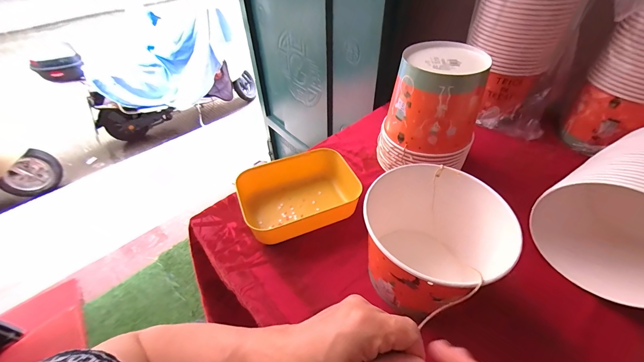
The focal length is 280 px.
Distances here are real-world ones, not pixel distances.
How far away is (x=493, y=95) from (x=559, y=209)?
10.61 inches

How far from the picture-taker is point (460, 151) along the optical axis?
48.6 cm

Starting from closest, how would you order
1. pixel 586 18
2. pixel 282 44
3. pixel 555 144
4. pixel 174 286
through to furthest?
1. pixel 586 18
2. pixel 555 144
3. pixel 282 44
4. pixel 174 286

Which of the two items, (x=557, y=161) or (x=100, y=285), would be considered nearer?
(x=557, y=161)

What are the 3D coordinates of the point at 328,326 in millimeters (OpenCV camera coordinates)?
(5, 113, 217)

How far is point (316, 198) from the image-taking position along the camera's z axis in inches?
20.02

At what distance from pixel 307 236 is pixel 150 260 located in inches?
53.77

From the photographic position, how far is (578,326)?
356 millimetres

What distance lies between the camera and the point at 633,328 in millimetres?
345

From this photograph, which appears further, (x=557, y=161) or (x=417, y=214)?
(x=557, y=161)

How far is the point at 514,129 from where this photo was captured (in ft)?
2.049

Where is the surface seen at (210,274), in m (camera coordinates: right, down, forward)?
(-0.231, 0.194, 0.577)

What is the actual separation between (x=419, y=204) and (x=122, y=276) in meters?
1.578

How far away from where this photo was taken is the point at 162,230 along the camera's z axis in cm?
151.2

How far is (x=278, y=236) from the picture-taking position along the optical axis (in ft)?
1.379

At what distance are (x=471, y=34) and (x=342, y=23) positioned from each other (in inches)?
12.63

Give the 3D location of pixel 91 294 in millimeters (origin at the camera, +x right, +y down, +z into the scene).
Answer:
(-1096, 540, 1332)

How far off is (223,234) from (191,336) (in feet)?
0.614

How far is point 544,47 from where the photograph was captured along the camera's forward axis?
520 millimetres

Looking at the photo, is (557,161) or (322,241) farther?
(557,161)

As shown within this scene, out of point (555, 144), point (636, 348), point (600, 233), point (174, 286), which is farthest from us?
point (174, 286)

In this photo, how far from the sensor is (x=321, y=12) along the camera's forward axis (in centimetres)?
76.0

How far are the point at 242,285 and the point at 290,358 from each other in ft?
0.673
